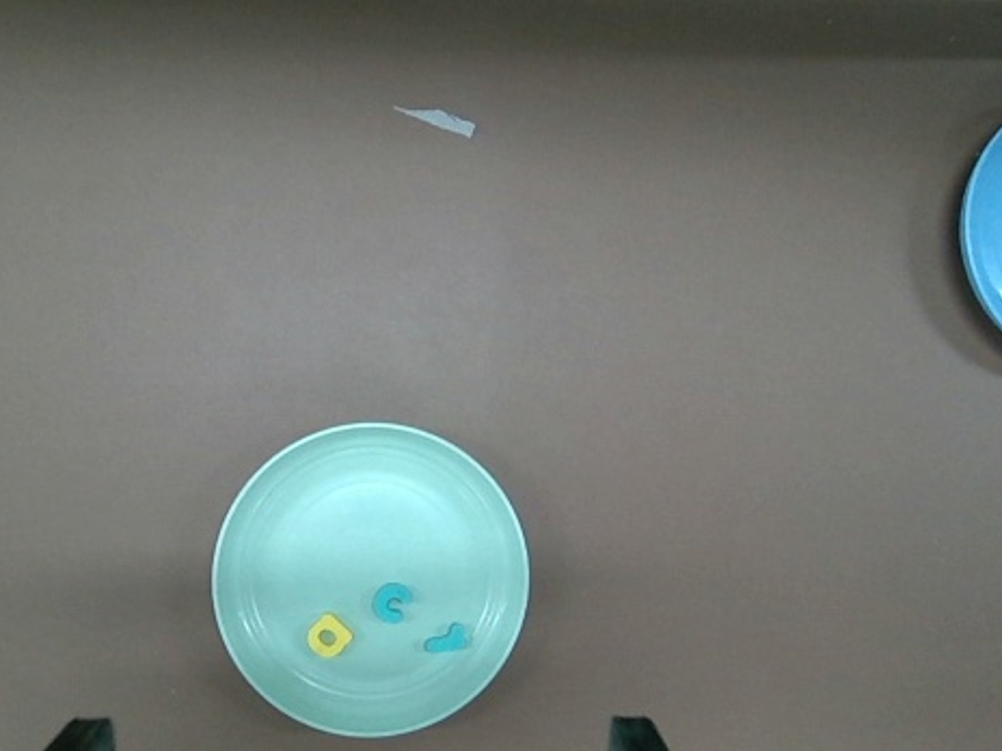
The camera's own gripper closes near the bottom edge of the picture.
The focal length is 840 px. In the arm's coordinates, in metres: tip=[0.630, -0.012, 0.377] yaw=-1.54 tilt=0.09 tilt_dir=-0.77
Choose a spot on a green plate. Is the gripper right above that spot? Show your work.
Green plate: pixel (374, 527)
Where the gripper would land: (363, 503)
Gap right in the image ≈ 0.008 m
Gap up in the image ≈ -0.016 m
Image right, in the arm's axes = (cos(yaw), sin(yaw)) = (cos(-1.54), sin(-1.54)) = (0.031, -1.000)
Image up, in the arm's axes = (-sin(yaw), cos(yaw)) = (1.000, 0.031)
Move = gap right * image right + gap up * image up = 0.008 * (0.031, -1.000) + (-0.016) * (1.000, 0.031) = (-0.016, -0.008) m
Target = tip + move = (0.630, -0.012) + (-0.016, -0.008) = (0.614, -0.020) m
Distance to move = sqrt((-0.016)^2 + (-0.008)^2) = 0.018 m
Lined up (within 0.02 m)? 0.018 < 0.02, so yes
